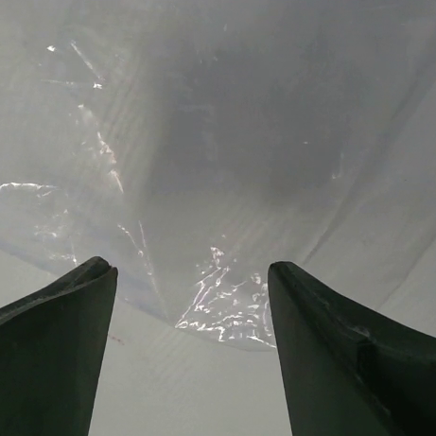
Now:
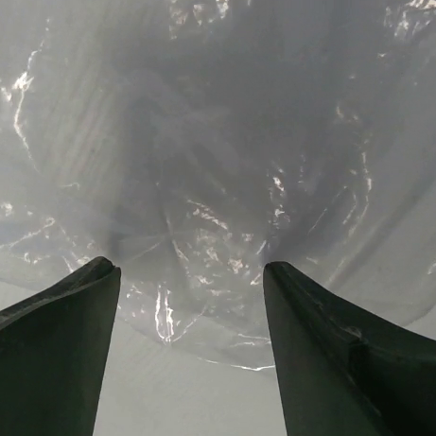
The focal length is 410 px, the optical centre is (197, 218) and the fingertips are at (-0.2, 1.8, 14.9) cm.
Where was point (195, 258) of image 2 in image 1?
[202, 242]
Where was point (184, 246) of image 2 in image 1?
[192, 231]
